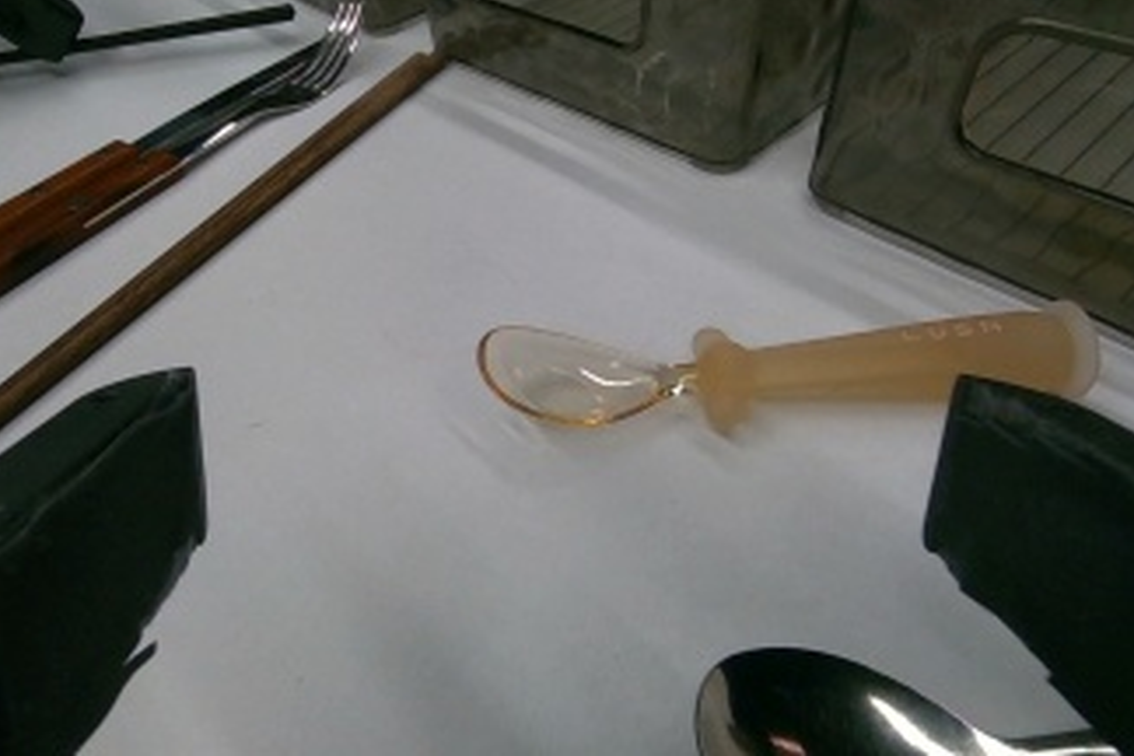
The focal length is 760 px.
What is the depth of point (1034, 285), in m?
0.18
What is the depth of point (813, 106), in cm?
24.5
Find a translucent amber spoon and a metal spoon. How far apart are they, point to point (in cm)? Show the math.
Translucent amber spoon: pixel (572, 379), depth ≈ 18.3 cm
Metal spoon: pixel (792, 701), depth ≈ 11.3 cm
Gap in the image plane ≈ 5.1 cm
Depth gap = 18.3 - 11.3 = 7.0 cm
Distance = √(gap in the image plane² + depth gap²) = √(5.1² + 7.0²) = 8.7 cm
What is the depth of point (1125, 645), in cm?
6.4
